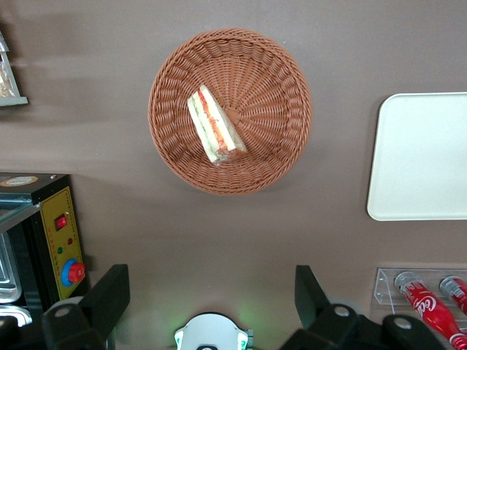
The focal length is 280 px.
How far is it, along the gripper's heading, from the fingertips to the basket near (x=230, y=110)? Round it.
16 inches
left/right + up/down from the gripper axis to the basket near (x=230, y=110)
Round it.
right by 0 inches, up by 5 inches
